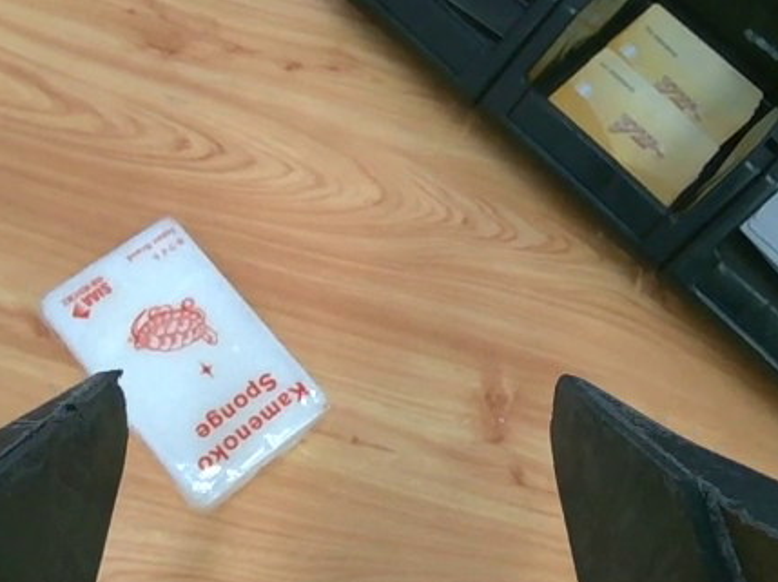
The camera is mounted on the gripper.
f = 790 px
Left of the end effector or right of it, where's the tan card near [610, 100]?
right
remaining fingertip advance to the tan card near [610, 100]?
27.8cm
